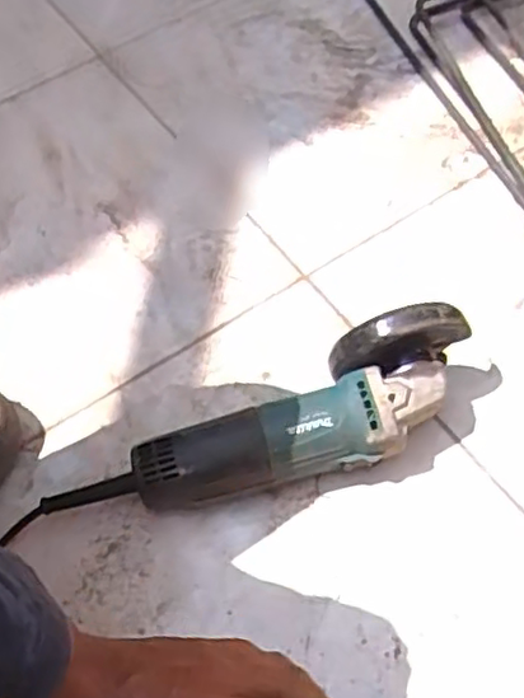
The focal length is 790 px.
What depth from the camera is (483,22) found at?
888mm

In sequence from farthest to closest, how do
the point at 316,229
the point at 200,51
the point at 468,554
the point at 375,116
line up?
the point at 200,51
the point at 375,116
the point at 316,229
the point at 468,554

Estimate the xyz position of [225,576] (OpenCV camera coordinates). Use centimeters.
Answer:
(-2.7, 17.0, 57.8)

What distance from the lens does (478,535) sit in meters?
0.582

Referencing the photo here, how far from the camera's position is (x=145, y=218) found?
780 millimetres

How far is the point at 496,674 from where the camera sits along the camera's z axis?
0.521 meters

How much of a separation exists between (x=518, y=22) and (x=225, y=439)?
2.084ft

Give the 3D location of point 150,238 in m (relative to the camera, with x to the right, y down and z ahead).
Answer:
(-0.104, -0.103, 0.767)

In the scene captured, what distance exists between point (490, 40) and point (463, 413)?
475mm

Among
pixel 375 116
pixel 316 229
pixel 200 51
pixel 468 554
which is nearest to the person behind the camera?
pixel 468 554

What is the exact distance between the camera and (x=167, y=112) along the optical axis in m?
0.881

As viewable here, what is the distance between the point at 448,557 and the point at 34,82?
691mm

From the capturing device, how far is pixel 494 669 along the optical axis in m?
0.523

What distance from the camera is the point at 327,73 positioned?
88.3cm

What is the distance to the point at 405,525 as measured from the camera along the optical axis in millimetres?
588

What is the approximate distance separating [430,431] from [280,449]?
13.3cm

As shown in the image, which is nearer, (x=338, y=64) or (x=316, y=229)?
(x=316, y=229)

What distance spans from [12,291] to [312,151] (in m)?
0.325

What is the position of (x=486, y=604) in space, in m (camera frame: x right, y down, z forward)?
(0.162, 0.184, 0.546)

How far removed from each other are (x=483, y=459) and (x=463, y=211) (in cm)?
25.9

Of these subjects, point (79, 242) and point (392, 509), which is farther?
point (79, 242)

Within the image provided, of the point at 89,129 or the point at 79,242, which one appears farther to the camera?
the point at 89,129

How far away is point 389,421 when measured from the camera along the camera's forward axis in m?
0.567
